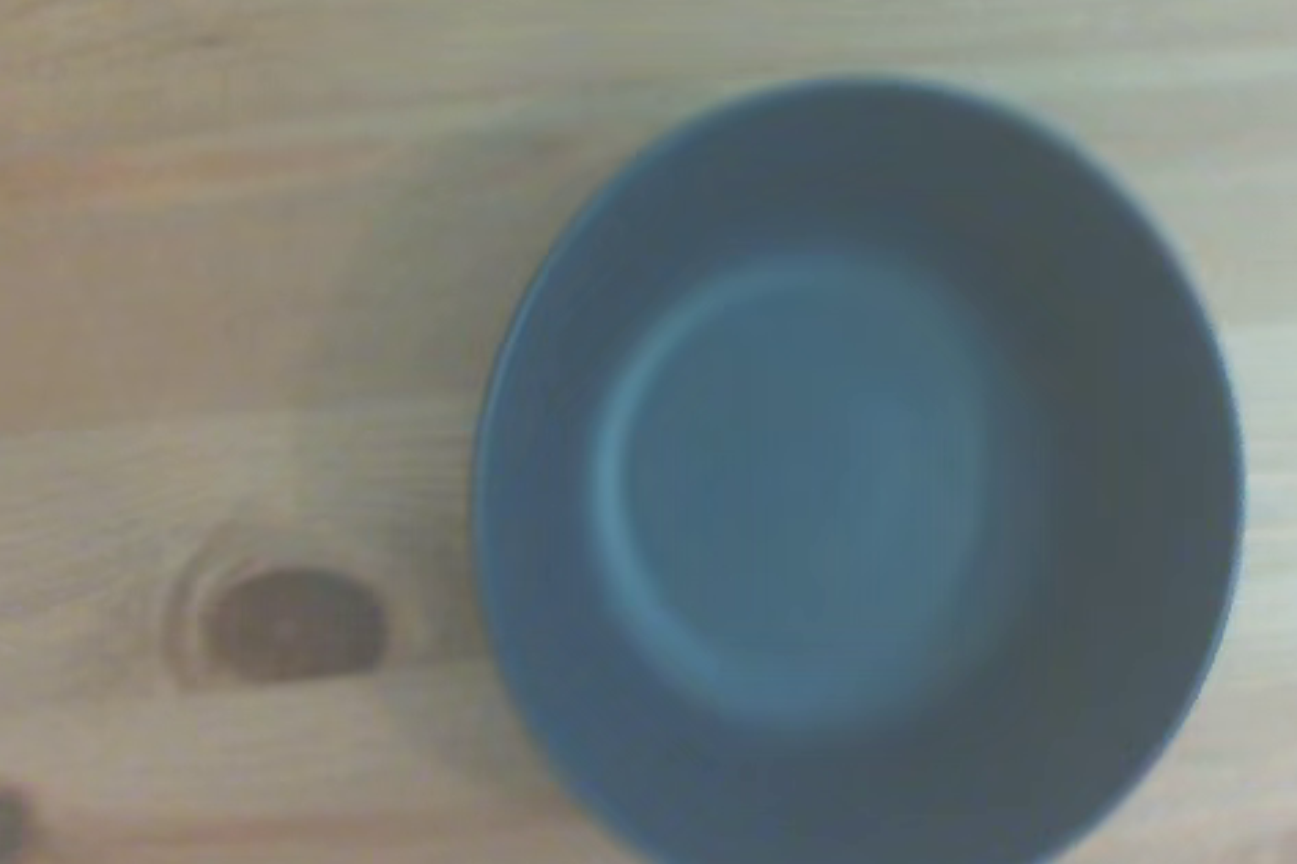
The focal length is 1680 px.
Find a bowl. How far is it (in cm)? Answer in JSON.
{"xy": [862, 445], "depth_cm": 31.0}
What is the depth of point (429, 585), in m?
0.30
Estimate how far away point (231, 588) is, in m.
0.29
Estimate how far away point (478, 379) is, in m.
0.30
